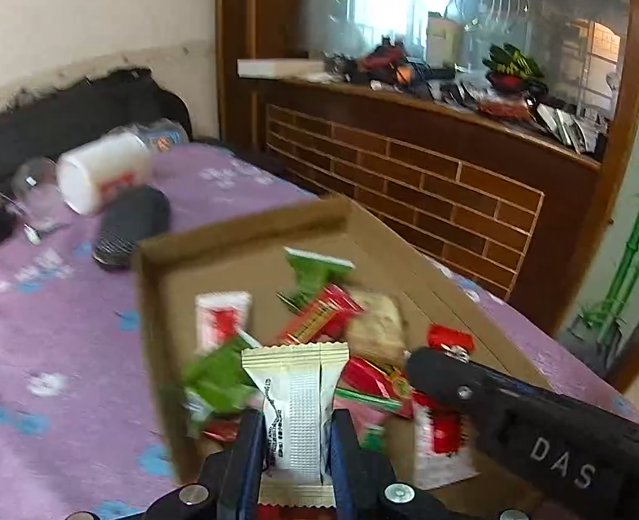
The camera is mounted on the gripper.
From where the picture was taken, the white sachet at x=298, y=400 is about 0.107 meters away.
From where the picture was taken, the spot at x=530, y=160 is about 0.711 meters away.
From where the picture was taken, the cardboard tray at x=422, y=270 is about 0.295 meters away.
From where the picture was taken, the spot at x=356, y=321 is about 0.240 meters away.
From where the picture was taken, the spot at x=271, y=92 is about 1.240 meters away.
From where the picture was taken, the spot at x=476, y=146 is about 0.785 meters away.
